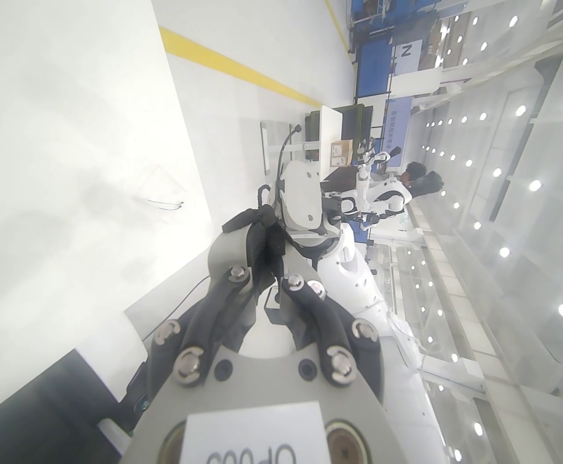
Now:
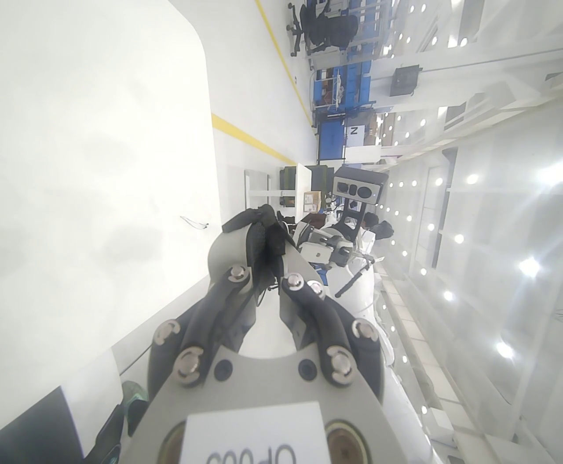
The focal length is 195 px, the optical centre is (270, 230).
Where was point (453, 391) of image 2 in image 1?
[490, 345]
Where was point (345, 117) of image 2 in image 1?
[395, 32]
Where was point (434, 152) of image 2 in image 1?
[522, 68]
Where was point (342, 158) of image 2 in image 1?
[387, 92]
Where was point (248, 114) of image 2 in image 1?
[261, 46]
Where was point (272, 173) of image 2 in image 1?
[295, 122]
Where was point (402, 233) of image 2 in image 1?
[456, 182]
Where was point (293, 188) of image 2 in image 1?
[317, 139]
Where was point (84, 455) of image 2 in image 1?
[118, 401]
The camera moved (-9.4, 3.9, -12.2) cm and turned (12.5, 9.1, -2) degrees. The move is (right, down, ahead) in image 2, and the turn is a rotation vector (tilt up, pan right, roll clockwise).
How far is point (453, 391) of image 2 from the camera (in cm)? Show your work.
Same point in image 1: (490, 345)
Lens distortion: small
Corrected for the turn = (490, 345) rotated by (-12.5, -9.1, 2) degrees = (452, 394)
Disparity in y = 394 - 391 = 3 px, too small to triangulate
Depth by eye: about 414.8 cm
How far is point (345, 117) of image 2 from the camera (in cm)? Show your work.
Same point in image 1: (395, 32)
Lens distortion: small
Corrected for the turn = (395, 32) rotated by (-12.5, -9.1, 2) degrees = (344, 117)
Disparity in x = 344 - 345 = -1 px, too small to triangulate
Depth by eye: about 569.1 cm
